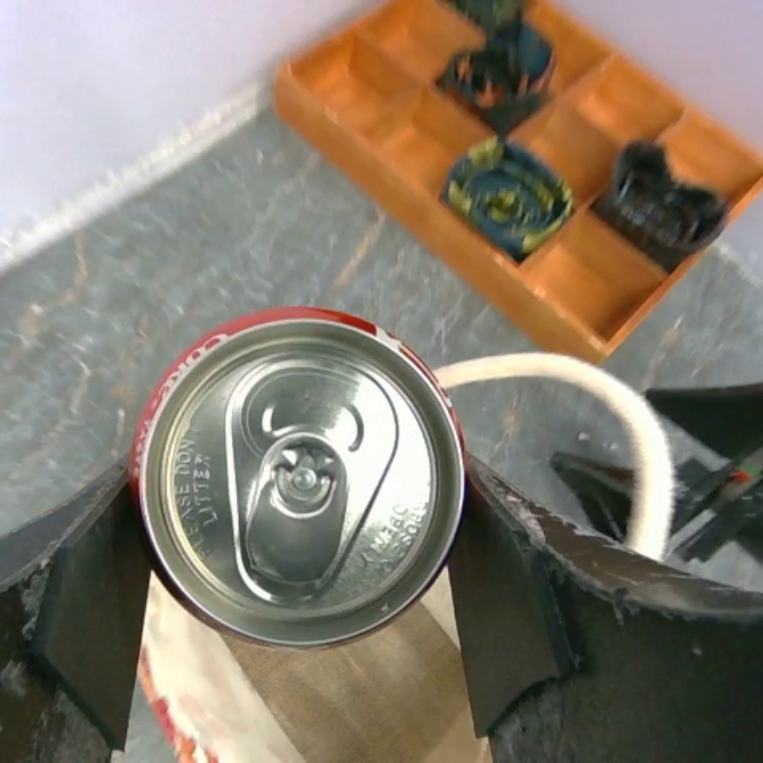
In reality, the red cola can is 5.6 cm wide.
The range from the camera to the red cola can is 10.6 cm.
